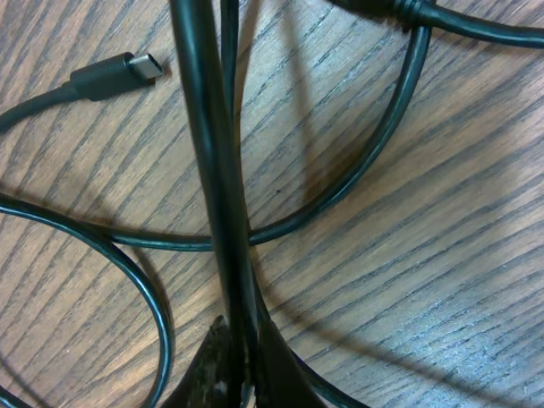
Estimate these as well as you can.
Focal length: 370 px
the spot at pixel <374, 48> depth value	4.1 inches.
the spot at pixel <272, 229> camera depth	4.7 inches.
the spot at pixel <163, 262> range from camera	5.2 inches.
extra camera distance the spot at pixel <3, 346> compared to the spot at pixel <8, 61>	1.2 inches.
